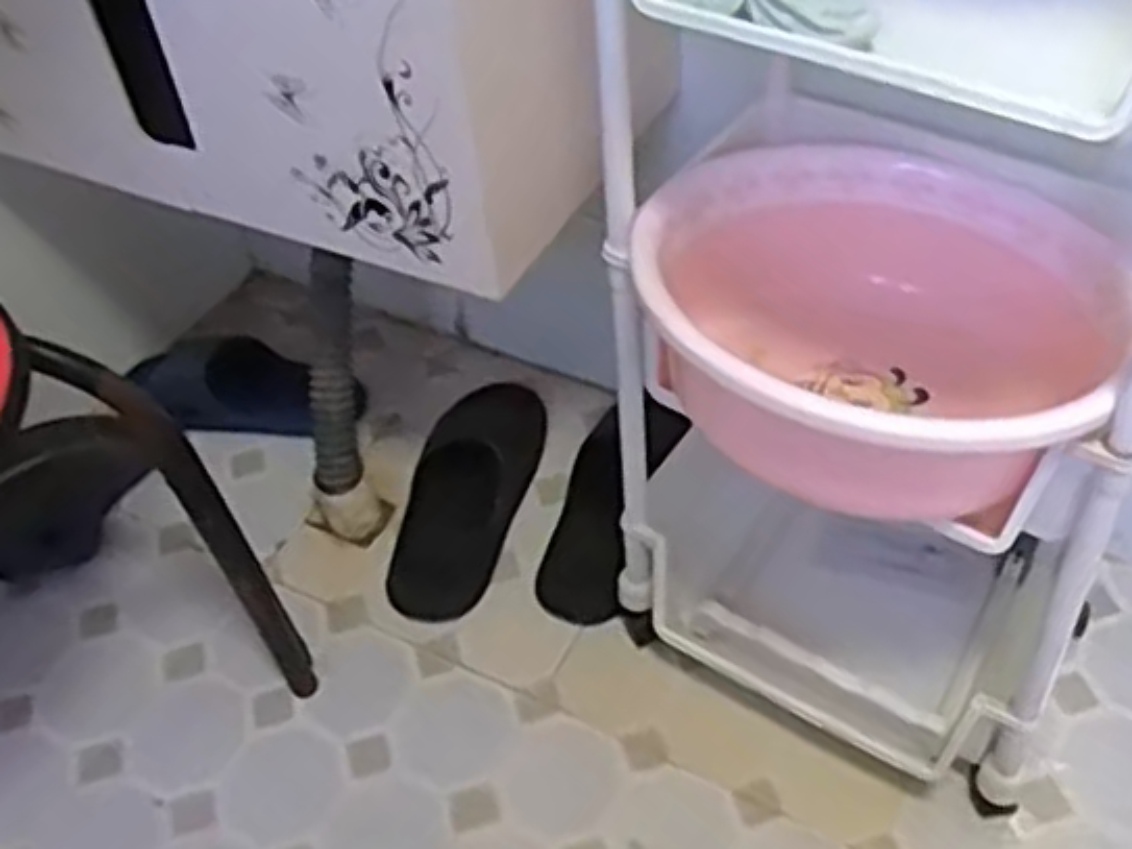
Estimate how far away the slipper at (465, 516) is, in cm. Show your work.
Edge pixels: (512, 381), (412, 619)
True span across the line of sight ≈ 24.0 cm
Span in the image = √((512 − 412)² + (619 − 381)²) = 258 px
Focal length ≈ 1200 px
Distance from the camera = focal length × true span / span in the image = 1200 × 24.0 / 258 = 111.6 cm
